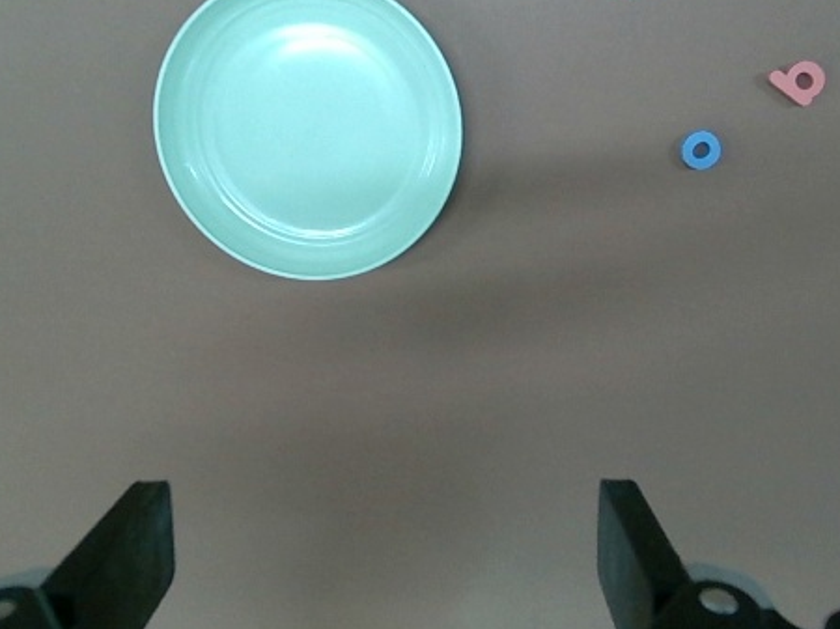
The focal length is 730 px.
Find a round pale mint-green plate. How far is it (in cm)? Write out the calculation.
Position in the image: (308, 107)
Edges: (196, 12), (420, 236)
Span in pixels = sqrt((420 - 196)^2 + (236 - 12)^2) = 317 px
Physical span: about 19.7 cm
Distance from the camera = focal length * physical span / span in pixels = 730 * 19.7 / 317 = 45.4 cm
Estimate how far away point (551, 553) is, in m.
0.553
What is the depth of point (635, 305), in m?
0.502
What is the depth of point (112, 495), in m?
0.559
